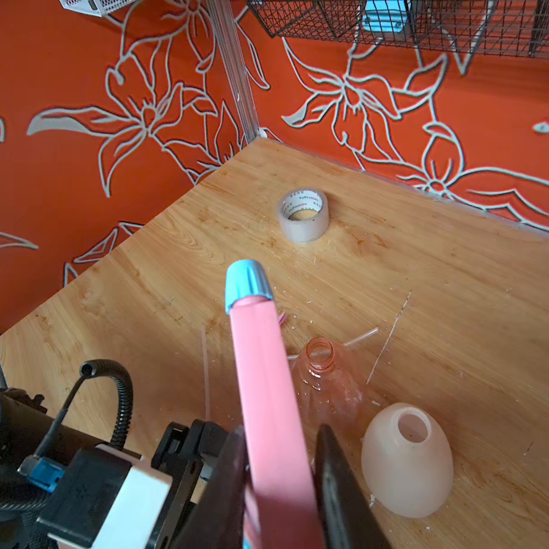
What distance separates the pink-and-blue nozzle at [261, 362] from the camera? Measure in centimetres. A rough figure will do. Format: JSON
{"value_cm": 9}
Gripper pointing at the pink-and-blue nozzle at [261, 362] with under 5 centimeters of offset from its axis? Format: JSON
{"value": true}
